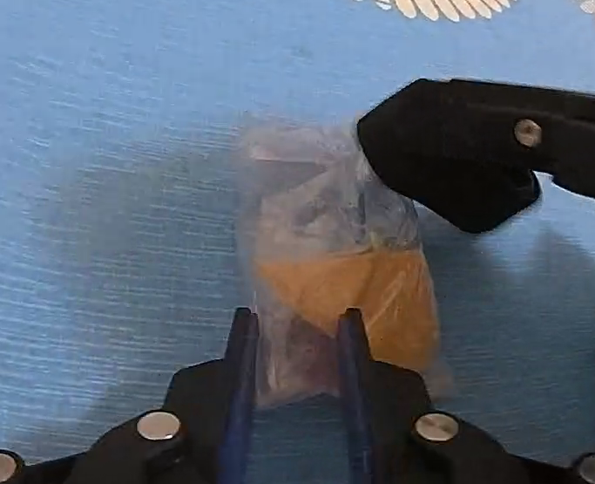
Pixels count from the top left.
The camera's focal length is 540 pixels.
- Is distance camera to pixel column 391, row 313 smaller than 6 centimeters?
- no
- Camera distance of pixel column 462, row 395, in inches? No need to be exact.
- I'd estimate 6 inches.
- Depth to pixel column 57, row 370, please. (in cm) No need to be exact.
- It's 11 centimeters away.
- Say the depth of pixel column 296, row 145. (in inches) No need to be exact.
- It's about 6 inches away.
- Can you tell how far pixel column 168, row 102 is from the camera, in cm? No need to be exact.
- Approximately 16 centimeters.
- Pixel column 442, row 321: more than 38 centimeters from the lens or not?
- no
